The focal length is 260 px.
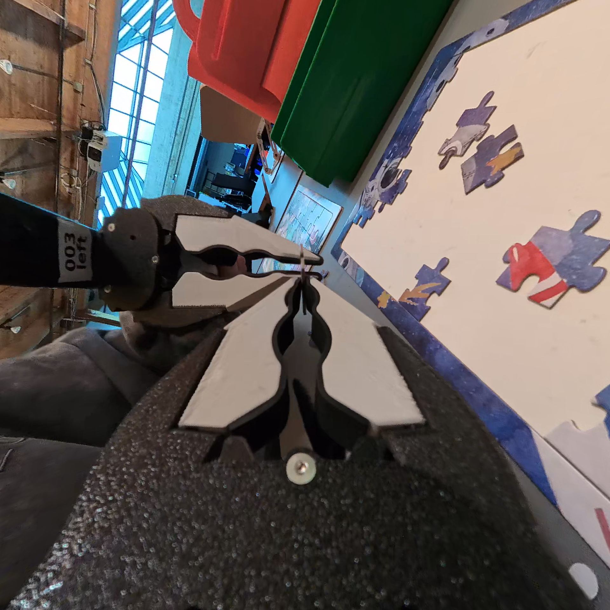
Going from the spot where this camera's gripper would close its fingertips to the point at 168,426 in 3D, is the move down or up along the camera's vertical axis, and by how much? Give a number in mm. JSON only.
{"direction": "down", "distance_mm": 45}

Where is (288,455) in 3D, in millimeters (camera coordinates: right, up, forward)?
(-16, -152, 258)

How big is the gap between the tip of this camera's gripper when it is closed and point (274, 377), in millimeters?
85

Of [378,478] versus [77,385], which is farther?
[77,385]

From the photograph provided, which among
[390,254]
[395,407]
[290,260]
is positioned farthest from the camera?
[390,254]

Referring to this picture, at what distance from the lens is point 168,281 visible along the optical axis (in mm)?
180

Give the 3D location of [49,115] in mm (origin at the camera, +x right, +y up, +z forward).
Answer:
(-3655, 2702, 3655)

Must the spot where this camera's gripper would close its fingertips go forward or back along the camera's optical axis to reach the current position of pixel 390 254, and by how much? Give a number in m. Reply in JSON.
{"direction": "forward", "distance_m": 0.064}

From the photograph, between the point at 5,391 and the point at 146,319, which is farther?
the point at 5,391

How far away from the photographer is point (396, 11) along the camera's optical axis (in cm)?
24.3

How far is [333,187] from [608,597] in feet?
1.365

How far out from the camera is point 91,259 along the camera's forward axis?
0.179 m

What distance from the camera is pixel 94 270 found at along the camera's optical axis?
0.183m

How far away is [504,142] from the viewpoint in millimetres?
151

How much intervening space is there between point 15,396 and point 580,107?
0.531 metres

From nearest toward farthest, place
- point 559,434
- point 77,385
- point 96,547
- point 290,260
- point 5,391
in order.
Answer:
1. point 96,547
2. point 559,434
3. point 290,260
4. point 5,391
5. point 77,385

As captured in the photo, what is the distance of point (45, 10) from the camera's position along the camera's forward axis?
2778mm

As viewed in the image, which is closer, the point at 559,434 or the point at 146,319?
the point at 559,434

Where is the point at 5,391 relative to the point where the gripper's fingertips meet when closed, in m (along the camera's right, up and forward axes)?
(-0.339, -0.114, 0.139)

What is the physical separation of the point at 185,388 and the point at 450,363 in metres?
0.132

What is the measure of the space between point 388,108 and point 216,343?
0.336 m

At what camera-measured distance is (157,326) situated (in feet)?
0.585

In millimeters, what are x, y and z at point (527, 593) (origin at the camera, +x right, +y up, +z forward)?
(33, -42, 38)

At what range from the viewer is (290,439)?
0.268 metres

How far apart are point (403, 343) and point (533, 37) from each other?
0.218 meters

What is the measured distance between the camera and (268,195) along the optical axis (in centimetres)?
100.4
